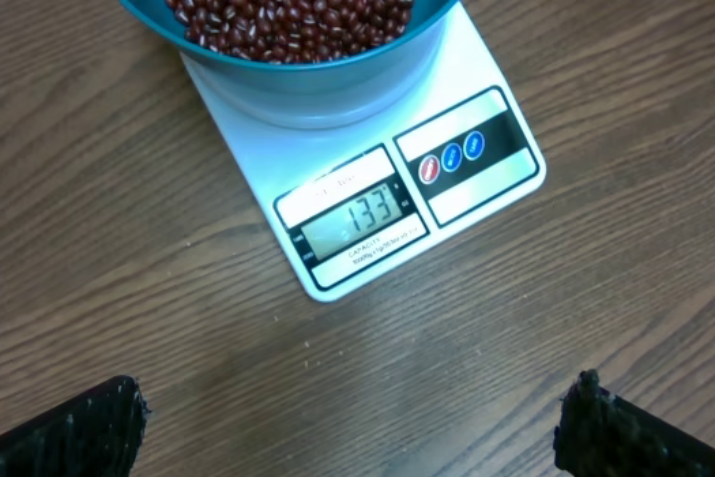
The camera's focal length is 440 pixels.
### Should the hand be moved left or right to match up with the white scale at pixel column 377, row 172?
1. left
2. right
2

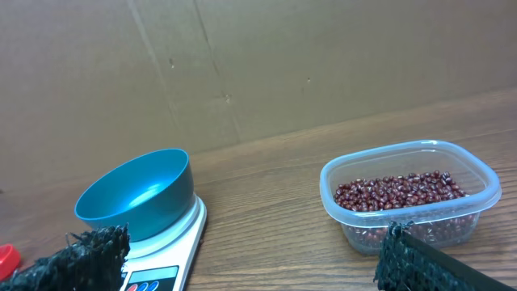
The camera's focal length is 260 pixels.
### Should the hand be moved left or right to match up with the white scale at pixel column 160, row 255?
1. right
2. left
2

